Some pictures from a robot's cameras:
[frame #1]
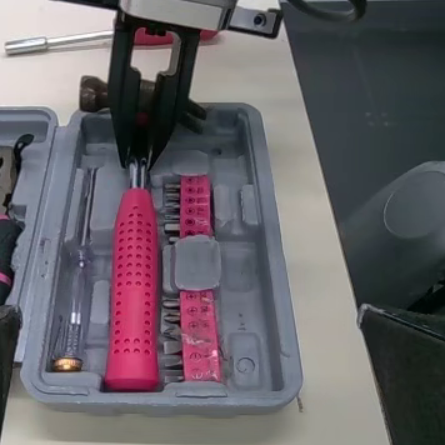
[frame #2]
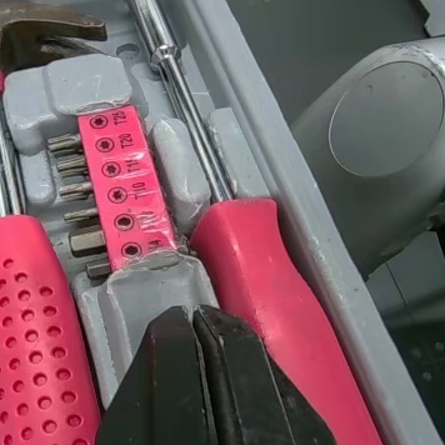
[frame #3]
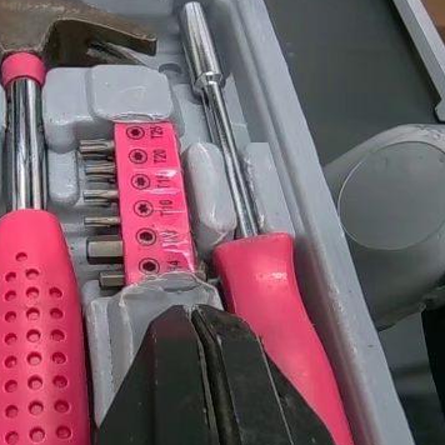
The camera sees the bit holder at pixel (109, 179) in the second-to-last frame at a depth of one hundred nineteen millimetres.
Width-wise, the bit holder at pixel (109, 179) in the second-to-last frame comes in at sixteen millimetres.
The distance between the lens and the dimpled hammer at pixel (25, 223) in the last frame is one hundred three millimetres.
